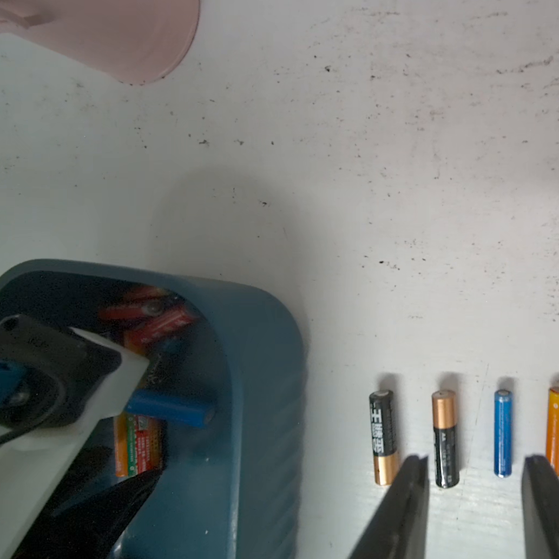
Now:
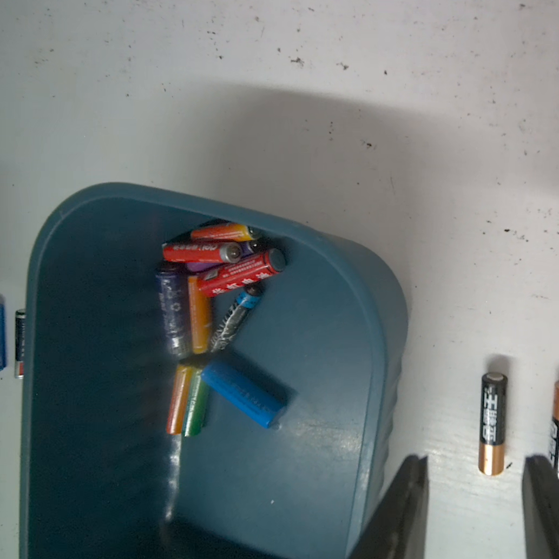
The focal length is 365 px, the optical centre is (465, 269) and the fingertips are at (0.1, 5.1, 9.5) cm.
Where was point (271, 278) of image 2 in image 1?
[191, 325]
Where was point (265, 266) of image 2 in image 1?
[181, 315]
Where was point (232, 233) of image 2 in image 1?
[151, 291]
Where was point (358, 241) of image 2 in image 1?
[261, 285]
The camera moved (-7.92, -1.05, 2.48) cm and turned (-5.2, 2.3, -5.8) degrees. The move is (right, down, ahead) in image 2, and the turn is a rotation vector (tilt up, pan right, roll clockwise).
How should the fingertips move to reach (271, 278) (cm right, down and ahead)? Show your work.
Match in image 1: (191, 325)
Lens distortion: small
Corrected for the turn = (191, 325) rotated by (5.2, -2.3, 5.8) degrees = (167, 263)
Shift in x = 167 - 271 = -104 px
Pixels from centre = 167 - 465 = -298 px
Depth = (focal length * move right - pixels from centre * move ahead) / shift = (365 * (-7.92) - (-298) * 2.48) / (-104) = (-2890.8 - (-739.04)) / (-104) = -2151.76 / (-104) = 20.7 cm
Right of the camera = (x - centre x) * depth / focal length = (271 - 465) * 20.7 / 365 = -11.0 cm
Down from the camera = (y - centre y) * depth / focal length = (278 - 269) * 20.7 / 365 = 0.5 cm
Offset = (right, down, depth) - fingertips = (-11.0, 0.5, 20.7) - (0.1, 5.1, 9.5) = (-11.1, -4.6, 11.2) cm
Would the fingertips close on that exact spot? no
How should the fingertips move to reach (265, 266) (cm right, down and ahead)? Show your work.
Match in image 1: (181, 315)
Lens distortion: small
Corrected for the turn = (181, 315) rotated by (5.2, -2.3, 5.8) degrees = (156, 252)
Shift in x = 156 - 265 = -109 px
Pixels from centre = 156 - 465 = -309 px
Depth = (focal length * move right - pixels from centre * move ahead) / shift = (365 * (-7.92) - (-309) * 2.48) / (-109) = (-2890.8 - (-766.32)) / (-109) = -2124.48 / (-109) = 19.5 cm
Right of the camera = (x - centre x) * depth / focal length = (265 - 465) * 19.5 / 365 = -10.7 cm
Down from the camera = (y - centre y) * depth / focal length = (266 - 269) * 19.5 / 365 = -0.2 cm
Offset = (right, down, depth) - fingertips = (-10.7, -0.2, 19.5) - (0.1, 5.1, 9.5) = (-10.8, -5.3, 10.0) cm
Would the fingertips close on that exact spot? no
